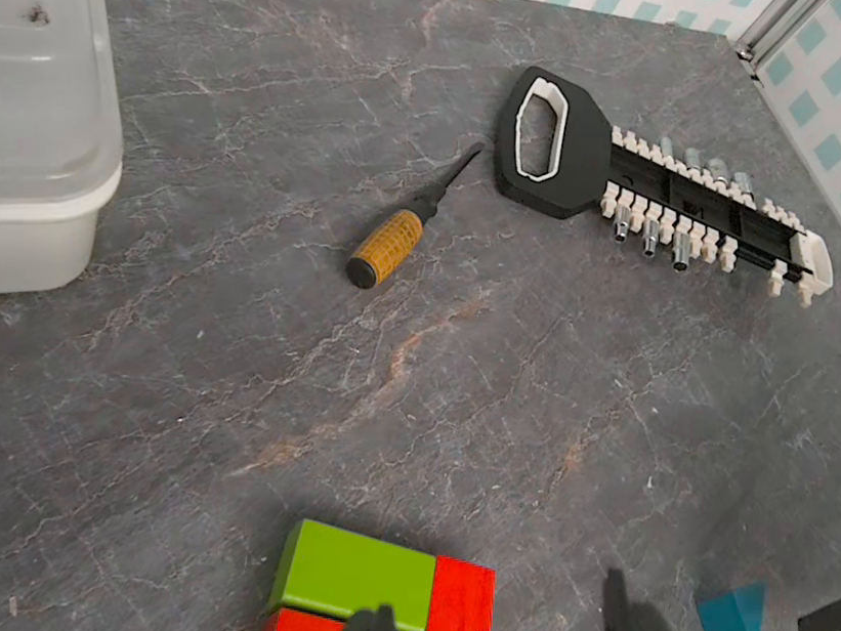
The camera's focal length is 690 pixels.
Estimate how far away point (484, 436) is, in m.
0.371
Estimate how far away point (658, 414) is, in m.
0.440
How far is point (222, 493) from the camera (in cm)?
29.7
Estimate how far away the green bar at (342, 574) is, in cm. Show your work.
Actual size ~ 6.3 cm
Opposite edges: (281, 563), (432, 592)
Apparent size = sqrt((432 - 281)**2 + (592 - 563)**2) = 154 px
Depth = focal length * actual size / apparent size = 690 * 6.3 / 154 = 28.2 cm
